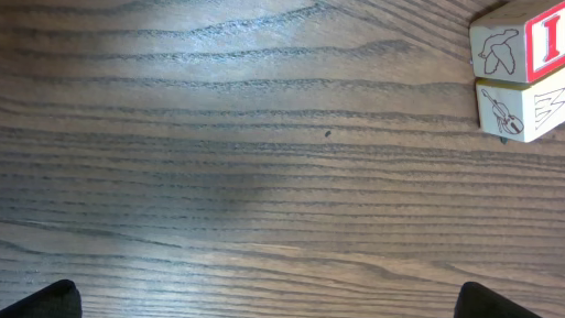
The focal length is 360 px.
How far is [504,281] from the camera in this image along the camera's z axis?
0.933 feet

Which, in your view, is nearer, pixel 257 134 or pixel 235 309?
pixel 257 134

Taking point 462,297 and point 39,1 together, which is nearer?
point 462,297

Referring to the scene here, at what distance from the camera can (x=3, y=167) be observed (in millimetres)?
133

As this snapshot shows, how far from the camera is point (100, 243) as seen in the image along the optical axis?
0.16m

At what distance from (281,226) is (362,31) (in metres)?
0.10

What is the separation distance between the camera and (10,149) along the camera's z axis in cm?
13.2

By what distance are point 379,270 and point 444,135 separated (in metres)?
0.09

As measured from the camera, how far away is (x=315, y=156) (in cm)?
18.4

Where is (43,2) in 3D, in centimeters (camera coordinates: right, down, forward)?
(-8.4, -5.5, 12.3)

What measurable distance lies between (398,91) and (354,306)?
0.14 meters

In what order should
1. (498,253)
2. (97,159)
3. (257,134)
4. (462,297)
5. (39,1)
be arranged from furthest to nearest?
(498,253)
(257,134)
(97,159)
(39,1)
(462,297)

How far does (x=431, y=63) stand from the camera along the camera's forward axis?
192 mm

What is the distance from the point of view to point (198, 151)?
161mm

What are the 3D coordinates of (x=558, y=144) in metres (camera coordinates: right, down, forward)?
(0.188, -0.009, 0.252)

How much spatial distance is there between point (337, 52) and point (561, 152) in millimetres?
193

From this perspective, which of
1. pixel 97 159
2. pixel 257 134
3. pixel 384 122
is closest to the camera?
pixel 97 159

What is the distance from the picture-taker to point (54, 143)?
0.14 m

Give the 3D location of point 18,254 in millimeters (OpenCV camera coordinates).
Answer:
(-114, 41, 145)

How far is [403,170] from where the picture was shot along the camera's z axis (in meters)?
0.21

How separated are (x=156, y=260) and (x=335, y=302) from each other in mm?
116

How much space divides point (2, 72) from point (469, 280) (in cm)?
30.4

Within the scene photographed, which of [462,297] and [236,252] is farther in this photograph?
[236,252]
